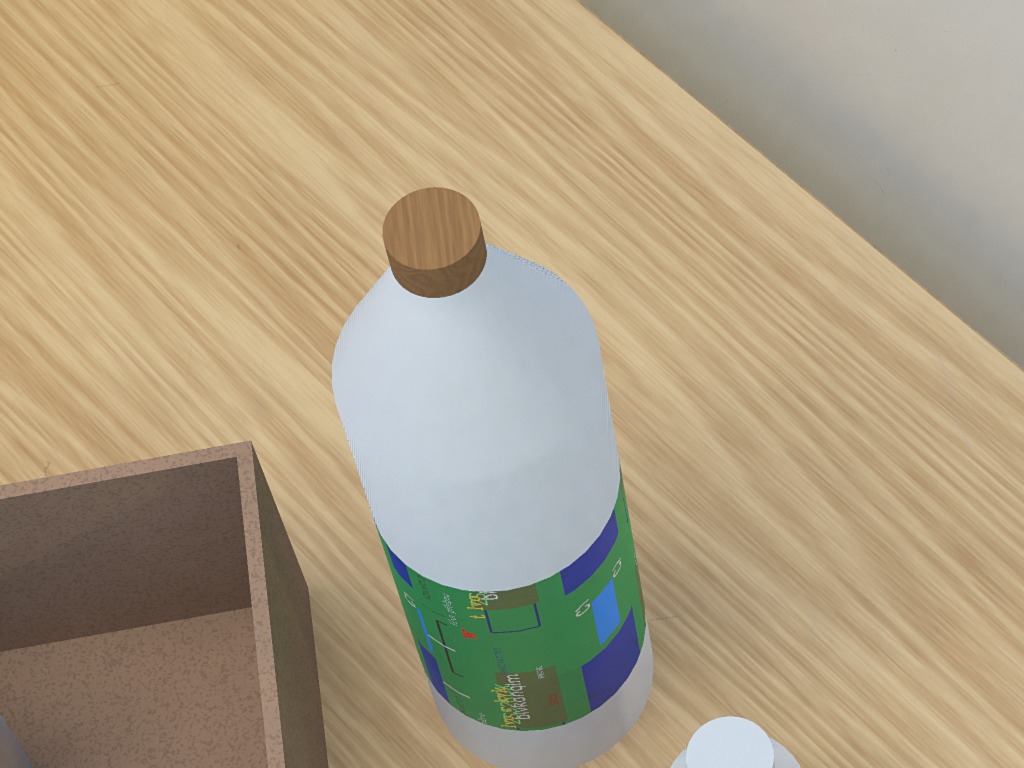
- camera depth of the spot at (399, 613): 1.16 metres.
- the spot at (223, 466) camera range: 1.07 metres.
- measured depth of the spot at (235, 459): 1.07 metres.
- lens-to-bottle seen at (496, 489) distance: 0.93 metres.
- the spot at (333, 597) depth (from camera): 1.17 metres.
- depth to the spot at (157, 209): 1.28 metres.
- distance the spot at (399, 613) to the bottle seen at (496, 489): 0.24 metres.
